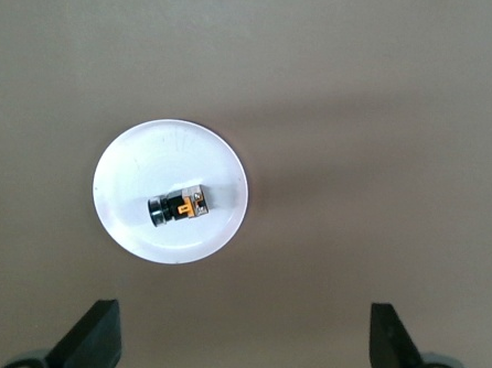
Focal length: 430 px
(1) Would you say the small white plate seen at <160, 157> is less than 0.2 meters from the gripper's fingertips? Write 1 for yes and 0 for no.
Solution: 0
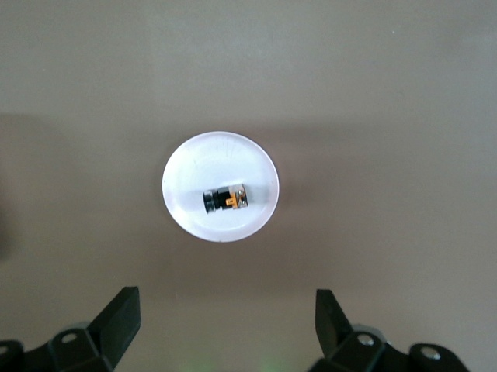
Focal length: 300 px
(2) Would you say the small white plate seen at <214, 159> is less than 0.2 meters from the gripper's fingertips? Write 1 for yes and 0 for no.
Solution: 0
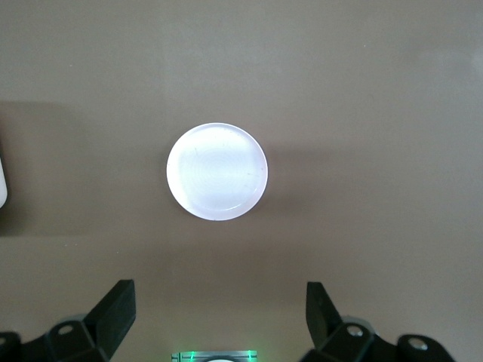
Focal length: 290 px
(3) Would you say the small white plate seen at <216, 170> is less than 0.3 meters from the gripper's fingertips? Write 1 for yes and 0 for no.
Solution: 0
